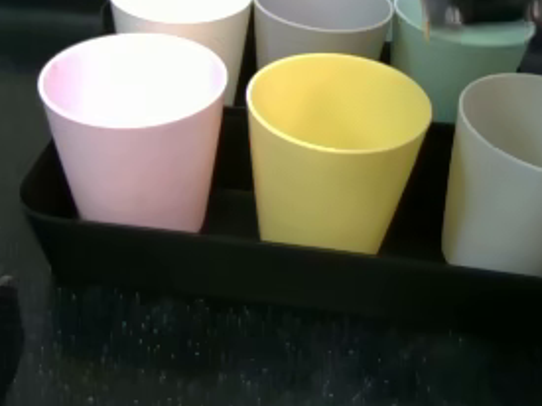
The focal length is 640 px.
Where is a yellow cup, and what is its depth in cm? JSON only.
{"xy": [339, 107], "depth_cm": 29.8}
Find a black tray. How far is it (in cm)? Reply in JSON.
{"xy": [397, 284], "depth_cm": 25.5}
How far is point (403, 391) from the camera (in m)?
0.243
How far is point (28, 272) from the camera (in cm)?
28.0
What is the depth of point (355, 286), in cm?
26.0
